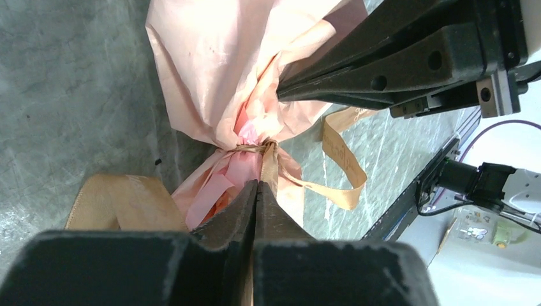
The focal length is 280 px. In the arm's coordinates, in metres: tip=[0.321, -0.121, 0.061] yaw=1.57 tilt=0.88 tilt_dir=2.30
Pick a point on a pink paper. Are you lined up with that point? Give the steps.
Pink paper: at (226, 43)
Going straight down, the gripper lands at: (208, 160)
Gap right in the picture ~ -0.007 m, ignoring height (the point only appears right of the landing spot because of the viewpoint)
Gap up in the picture ~ 0.073 m
Picture right, in the arm's axes = (cos(yaw), sin(yaw)) = (cos(1.57), sin(1.57)) = (0.001, 1.000)
Picture up, in the arm's axes = (-sin(yaw), cos(yaw)) = (-1.000, 0.001)
Move = gap right * picture right + gap up * picture up = -0.007 * (0.001, 1.000) + 0.073 * (-1.000, 0.001) = (-0.073, -0.007) m
Goal = tip + move = (0.321, -0.121) + (-0.073, -0.007) = (0.248, -0.128) m
Length of the move = sqrt((-0.073)**2 + (-0.007)**2) = 0.073 m
Lined up (within 0.02 m)? 0.073 >= 0.02, so no
